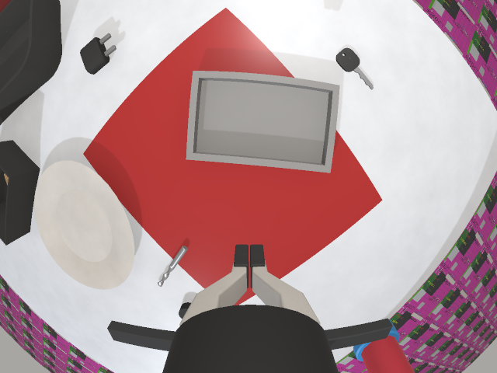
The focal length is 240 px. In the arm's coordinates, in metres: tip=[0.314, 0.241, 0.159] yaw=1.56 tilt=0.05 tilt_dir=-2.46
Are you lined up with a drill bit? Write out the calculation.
Drill bit: at (173, 264)
Going straight down, the gripper lands at: (252, 198)
Gap right in the image ≈ -0.104 m
Gap up in the image ≈ -0.090 m
Image right, in the arm's axes = (cos(yaw), sin(yaw)) = (cos(1.56), sin(1.56)) = (0.011, 1.000)
Image up, in the arm's axes = (-sin(yaw), cos(yaw)) = (-1.000, 0.011)
Move = gap right × image right + gap up × image up = -0.104 × (0.011, 1.000) + (-0.090) × (-1.000, 0.011) = (0.089, -0.105) m
Target = tip + move = (0.314, 0.241) + (0.089, -0.105) = (0.403, 0.136) m
Length of the move = √(0.089² + (-0.105)²) = 0.138 m
Lined up (within 0.02 m)? 0.138 ≥ 0.02, so no
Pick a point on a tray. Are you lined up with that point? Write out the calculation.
Tray: at (262, 120)
Going straight down, the gripper lands at: (252, 198)
Gap right in the image ≈ 0.011 m
Gap up in the image ≈ 0.088 m
Image right, in the arm's axes = (cos(yaw), sin(yaw)) = (cos(1.56), sin(1.56)) = (0.011, 1.000)
Image up, in the arm's axes = (-sin(yaw), cos(yaw)) = (-1.000, 0.011)
Move = gap right × image right + gap up × image up = 0.011 × (0.011, 1.000) + 0.088 × (-1.000, 0.011) = (-0.088, 0.012) m
Target = tip + move = (0.314, 0.241) + (-0.088, 0.012) = (0.226, 0.253) m
Length of the move = √((-0.088)² + 0.012²) = 0.089 m
Lined up (within 0.02 m)? 0.089 ≥ 0.02, so no
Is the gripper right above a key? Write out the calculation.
Key: at (352, 64)
Going straight down, the gripper lands at: (252, 198)
Gap right in the image ≈ 0.116 m
Gap up in the image ≈ 0.161 m
Image right, in the arm's axes = (cos(yaw), sin(yaw)) = (cos(1.56), sin(1.56)) = (0.011, 1.000)
Image up, in the arm's axes = (-sin(yaw), cos(yaw)) = (-1.000, 0.011)
Move = gap right × image right + gap up × image up = 0.116 × (0.011, 1.000) + 0.161 × (-1.000, 0.011) = (-0.160, 0.118) m
Target = tip + move = (0.314, 0.241) + (-0.160, 0.118) = (0.154, 0.359) m
Length of the move = √((-0.160)² + 0.118²) = 0.199 m
Lined up (within 0.02 m)? 0.199 ≥ 0.02, so no
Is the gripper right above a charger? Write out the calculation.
Charger: at (96, 54)
Going straight down, the gripper lands at: (252, 198)
Gap right in the image ≈ -0.188 m
Gap up in the image ≈ 0.184 m
Image right, in the arm's axes = (cos(yaw), sin(yaw)) = (cos(1.56), sin(1.56)) = (0.011, 1.000)
Image up, in the arm's axes = (-sin(yaw), cos(yaw)) = (-1.000, 0.011)
Move = gap right × image right + gap up × image up = -0.188 × (0.011, 1.000) + 0.184 × (-1.000, 0.011) = (-0.186, -0.186) m
Target = tip + move = (0.314, 0.241) + (-0.186, -0.186) = (0.128, 0.055) m
Length of the move = √((-0.186)² + (-0.186)²) = 0.263 m
Lined up (within 0.02 m)? 0.263 ≥ 0.02, so no
